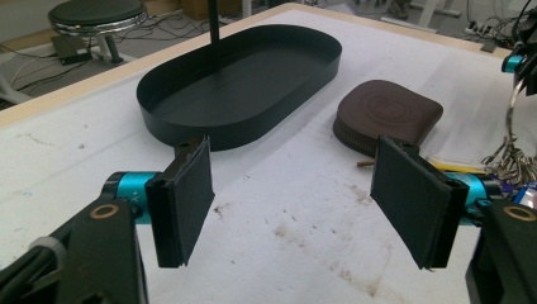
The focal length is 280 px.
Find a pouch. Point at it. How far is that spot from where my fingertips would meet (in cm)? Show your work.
Where the fingertips would meet: pixel (293, 167), depth ≈ 11.2 cm
Pouch: pixel (389, 114), depth ≈ 26.5 cm
Forward = object depth - fingertip depth = 26.5 - 11.2 = 15.3 cm
Right of the fingertips ≈ 10.8 cm
Down from the fingertips ≈ -4.2 cm
Total distance = √(forward² + right² + down²) = √(15.3² + 10.8² + (-4.2)²) = 19.2 cm
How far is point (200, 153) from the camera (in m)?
0.097
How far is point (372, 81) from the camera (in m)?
0.311
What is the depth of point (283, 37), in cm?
43.5
